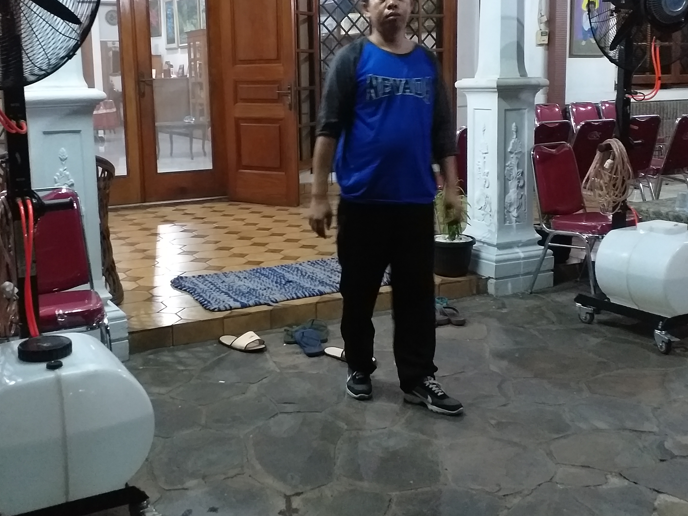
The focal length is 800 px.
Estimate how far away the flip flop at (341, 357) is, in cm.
363.4
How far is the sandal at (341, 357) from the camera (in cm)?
363.4
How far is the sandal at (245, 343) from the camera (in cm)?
387.8
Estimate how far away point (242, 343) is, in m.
3.84
